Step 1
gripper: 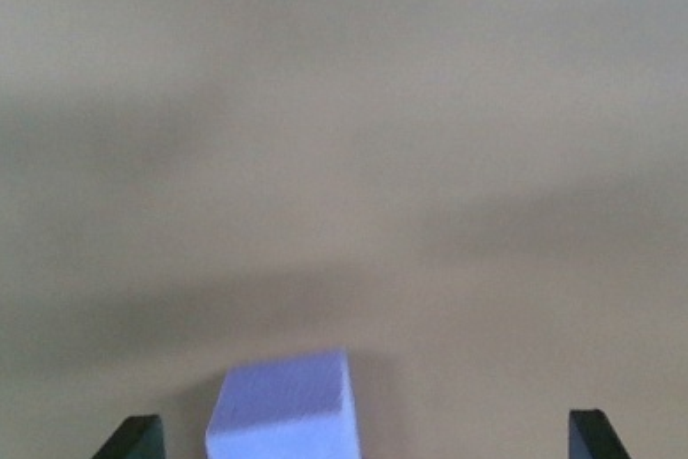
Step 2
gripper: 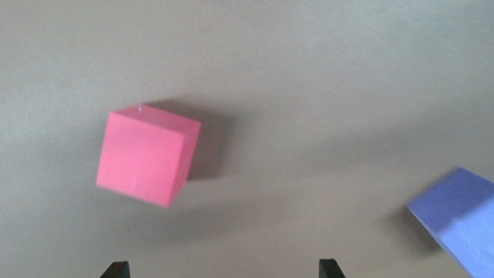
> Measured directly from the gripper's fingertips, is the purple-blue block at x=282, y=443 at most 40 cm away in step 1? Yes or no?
Yes
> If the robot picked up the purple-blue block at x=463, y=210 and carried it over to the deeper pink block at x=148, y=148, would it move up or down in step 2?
up
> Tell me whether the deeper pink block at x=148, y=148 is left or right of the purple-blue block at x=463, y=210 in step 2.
left
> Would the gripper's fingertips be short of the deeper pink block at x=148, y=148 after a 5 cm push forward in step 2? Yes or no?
Yes
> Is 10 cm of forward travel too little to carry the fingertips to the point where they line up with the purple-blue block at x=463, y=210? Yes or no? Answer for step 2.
No
